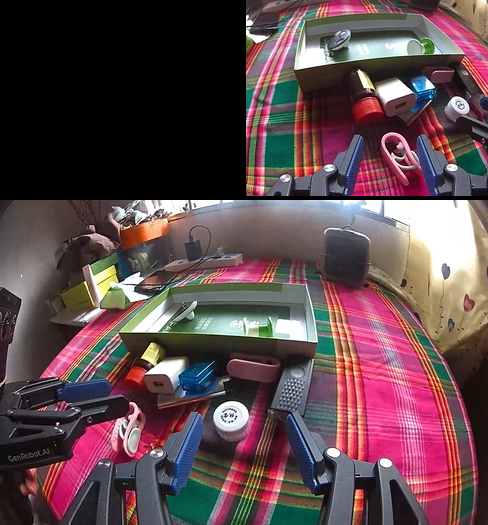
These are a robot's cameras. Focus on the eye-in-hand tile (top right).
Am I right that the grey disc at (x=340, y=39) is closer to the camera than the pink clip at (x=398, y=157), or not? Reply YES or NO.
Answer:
NO
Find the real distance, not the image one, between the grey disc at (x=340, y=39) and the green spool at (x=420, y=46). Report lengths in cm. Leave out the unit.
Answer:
11.9
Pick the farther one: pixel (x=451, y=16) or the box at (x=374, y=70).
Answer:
pixel (x=451, y=16)
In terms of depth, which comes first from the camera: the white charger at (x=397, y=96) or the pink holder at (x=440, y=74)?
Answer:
white charger
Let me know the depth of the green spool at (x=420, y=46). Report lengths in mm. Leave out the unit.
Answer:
200
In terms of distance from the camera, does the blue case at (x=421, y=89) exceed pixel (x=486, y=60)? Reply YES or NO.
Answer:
NO
